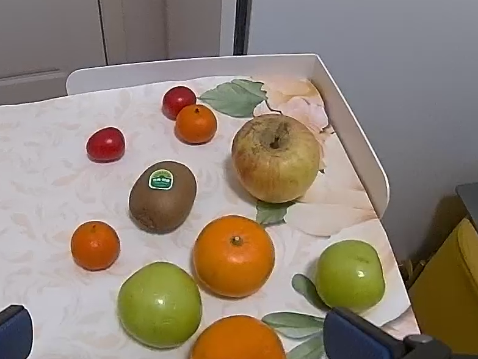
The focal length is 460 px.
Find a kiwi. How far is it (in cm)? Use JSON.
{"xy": [163, 195], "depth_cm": 34.8}
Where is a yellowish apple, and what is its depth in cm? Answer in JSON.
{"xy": [276, 158], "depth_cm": 34.4}
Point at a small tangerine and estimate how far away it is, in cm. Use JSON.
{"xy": [96, 246], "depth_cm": 33.1}
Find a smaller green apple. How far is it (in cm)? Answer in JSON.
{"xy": [350, 276], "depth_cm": 29.0}
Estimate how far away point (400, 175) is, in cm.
79.3
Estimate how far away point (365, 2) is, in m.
0.50
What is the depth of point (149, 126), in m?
0.45
